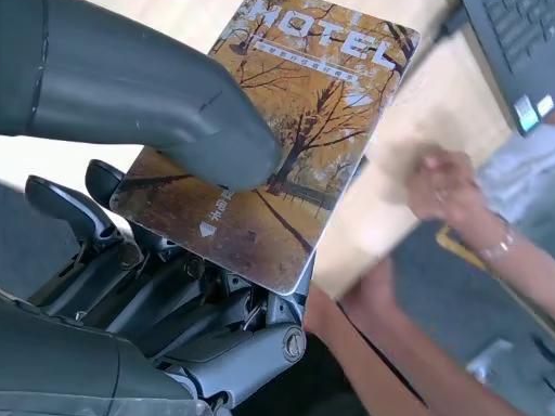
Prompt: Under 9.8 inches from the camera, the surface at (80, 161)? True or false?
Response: False.

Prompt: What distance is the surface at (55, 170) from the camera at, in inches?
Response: 13.8 inches.

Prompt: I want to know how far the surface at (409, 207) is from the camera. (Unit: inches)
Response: 21.4 inches.

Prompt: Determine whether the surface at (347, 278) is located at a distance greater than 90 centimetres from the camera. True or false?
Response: False.

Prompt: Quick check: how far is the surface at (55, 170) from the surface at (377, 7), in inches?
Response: 10.7 inches.

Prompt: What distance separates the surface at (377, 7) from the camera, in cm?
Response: 35.8 centimetres.

